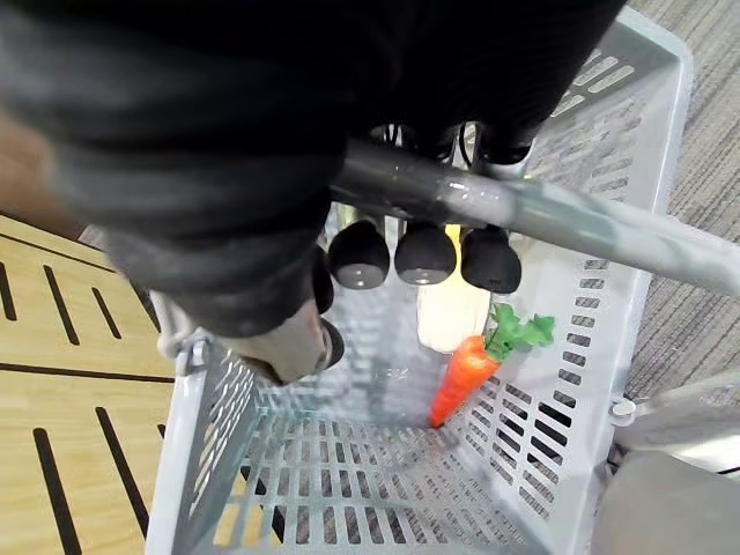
Need to know if the surface at [283, 242] is further from the camera than the surface at [656, 78]. Answer yes or no.

No.

depth check: the surface at [563, 340] beyond the surface at [643, 495]? Answer yes or no.

Yes.

depth of the surface at [665, 308]

0.487 m.

